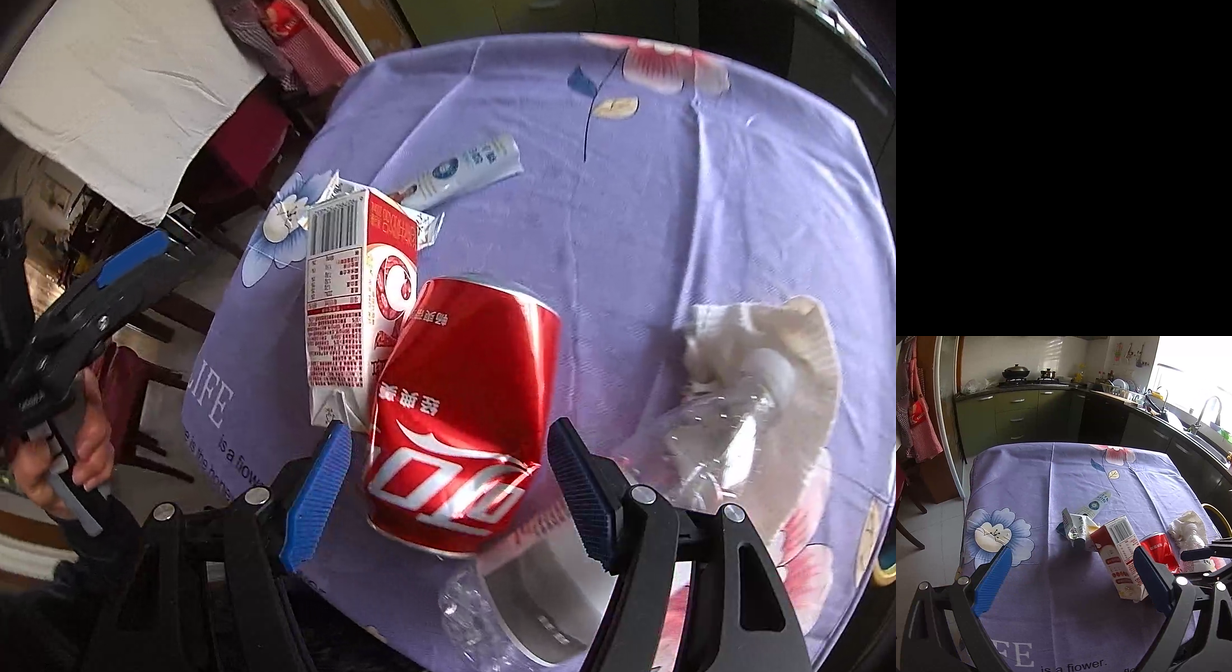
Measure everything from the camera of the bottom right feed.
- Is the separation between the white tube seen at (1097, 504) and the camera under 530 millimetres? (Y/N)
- Y
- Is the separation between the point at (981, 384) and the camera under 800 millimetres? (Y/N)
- N
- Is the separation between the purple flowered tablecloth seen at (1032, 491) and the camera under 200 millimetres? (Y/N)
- N
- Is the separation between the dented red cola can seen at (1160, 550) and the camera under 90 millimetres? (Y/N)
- N
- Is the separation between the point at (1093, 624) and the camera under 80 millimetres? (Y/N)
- N
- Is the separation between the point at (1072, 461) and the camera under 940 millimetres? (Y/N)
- Y
